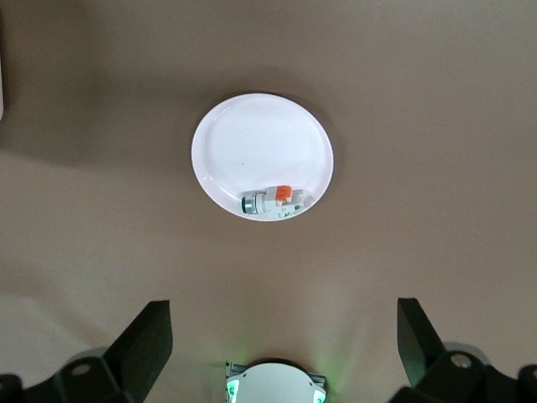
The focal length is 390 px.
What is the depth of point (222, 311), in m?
0.654
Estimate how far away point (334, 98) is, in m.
0.473
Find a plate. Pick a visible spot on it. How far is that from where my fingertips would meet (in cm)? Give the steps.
Where the fingertips would meet: pixel (284, 306), depth ≈ 16.4 cm
Plate: pixel (258, 142), depth ≈ 50.1 cm
Forward = object depth - fingertip depth = 50.1 - 16.4 = 33.7 cm
Right of the fingertips ≈ -5.6 cm
Down from the fingertips ≈ -9.1 cm
Straight-line distance = √(forward² + right² + down²) = √(33.7² + (-5.6)² + (-9.1)²) = 35.4 cm
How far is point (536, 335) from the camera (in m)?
0.642
